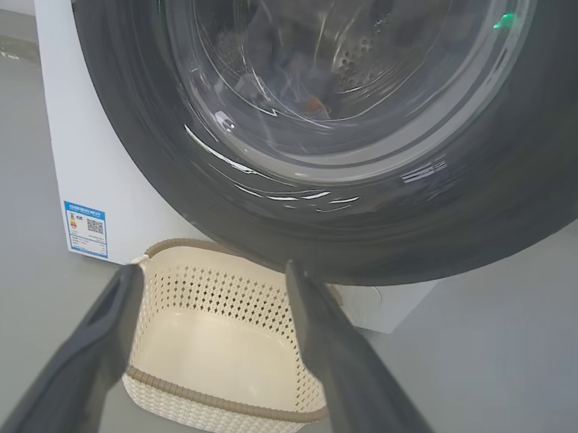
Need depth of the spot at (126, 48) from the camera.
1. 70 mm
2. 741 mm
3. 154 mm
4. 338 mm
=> 4. 338 mm
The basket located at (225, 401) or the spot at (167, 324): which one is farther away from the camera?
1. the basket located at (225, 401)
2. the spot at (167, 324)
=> 2. the spot at (167, 324)
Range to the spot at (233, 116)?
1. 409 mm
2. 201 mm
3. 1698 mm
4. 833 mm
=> 1. 409 mm
